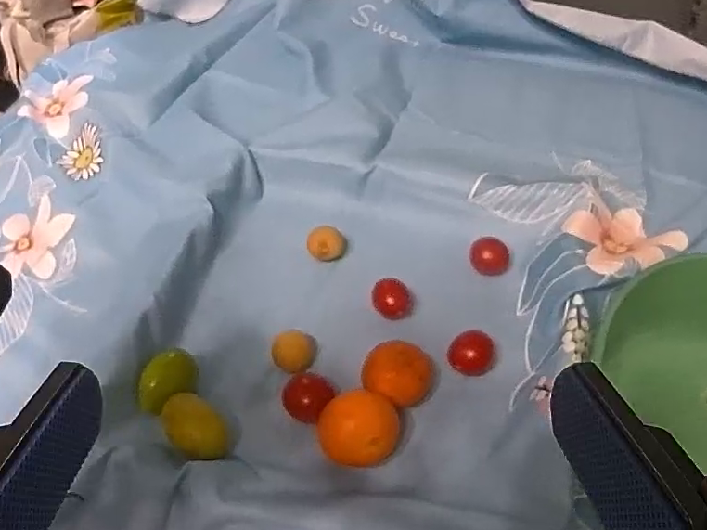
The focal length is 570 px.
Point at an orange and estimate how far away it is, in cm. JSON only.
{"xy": [359, 425], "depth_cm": 29.1}
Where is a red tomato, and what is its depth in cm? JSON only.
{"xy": [308, 391], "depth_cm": 32.4}
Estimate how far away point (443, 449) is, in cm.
31.3
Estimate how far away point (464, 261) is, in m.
0.420
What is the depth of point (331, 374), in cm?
35.8
